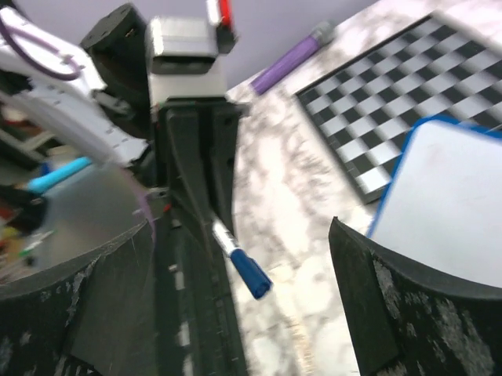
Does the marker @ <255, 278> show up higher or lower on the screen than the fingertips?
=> In the 2D image, the marker @ <255, 278> appears lower than the fingertips.
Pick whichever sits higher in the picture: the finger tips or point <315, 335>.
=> The finger tips are higher in the picture.
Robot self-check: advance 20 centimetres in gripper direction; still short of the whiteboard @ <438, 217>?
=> no
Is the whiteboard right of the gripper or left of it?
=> Aligning the TCP with the whiteboard requires a shift to the right.
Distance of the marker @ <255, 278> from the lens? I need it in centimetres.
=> The marker @ <255, 278> has a depth from the camera of 17.0 centimetres.
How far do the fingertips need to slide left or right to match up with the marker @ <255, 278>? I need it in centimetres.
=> Seen from the wrist camera, the marker @ <255, 278> is offset from the fingertips by 0.7 centimetres right.
